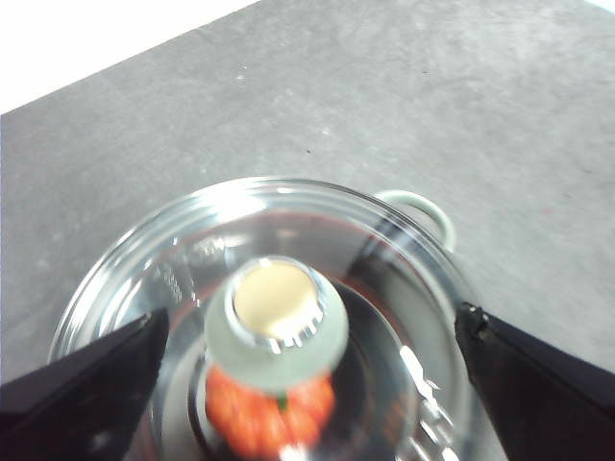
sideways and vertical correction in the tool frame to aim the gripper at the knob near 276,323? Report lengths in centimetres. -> 1.7 centimetres to the left, then 3.6 centimetres down.
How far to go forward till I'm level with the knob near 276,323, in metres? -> 0.055 metres.
